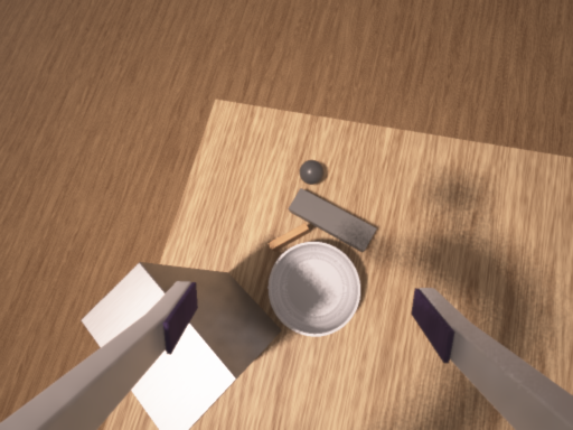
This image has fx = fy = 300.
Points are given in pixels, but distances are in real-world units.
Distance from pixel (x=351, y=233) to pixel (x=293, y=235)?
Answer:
87 millimeters
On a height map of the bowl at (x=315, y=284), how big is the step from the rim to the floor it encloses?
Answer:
39 millimeters
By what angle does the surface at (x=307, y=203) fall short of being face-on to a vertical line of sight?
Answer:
0°
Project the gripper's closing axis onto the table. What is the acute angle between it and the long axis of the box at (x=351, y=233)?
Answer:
30°
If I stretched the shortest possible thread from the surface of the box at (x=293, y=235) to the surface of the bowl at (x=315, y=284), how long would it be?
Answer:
15 millimeters
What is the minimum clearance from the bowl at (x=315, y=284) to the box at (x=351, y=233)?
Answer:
22 millimeters
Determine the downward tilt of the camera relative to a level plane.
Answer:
75°
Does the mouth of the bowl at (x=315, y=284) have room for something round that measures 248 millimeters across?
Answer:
No
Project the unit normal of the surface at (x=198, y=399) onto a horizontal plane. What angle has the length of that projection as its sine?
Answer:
0°
